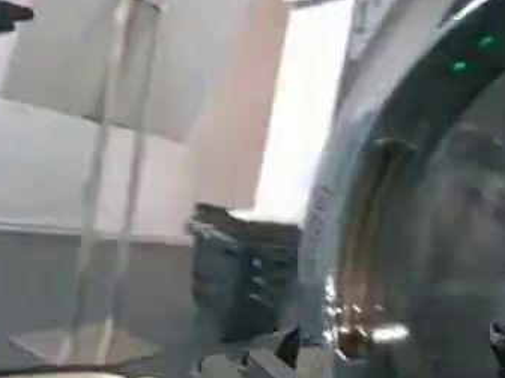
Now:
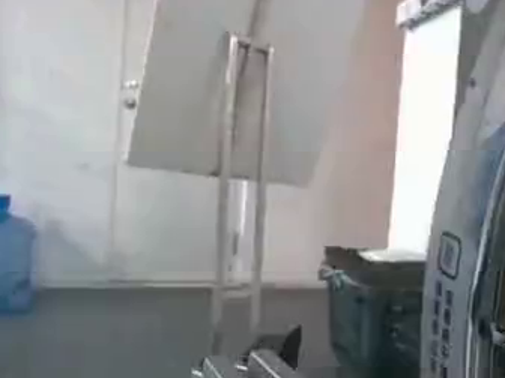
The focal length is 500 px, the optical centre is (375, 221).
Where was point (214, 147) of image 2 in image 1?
[96, 92]
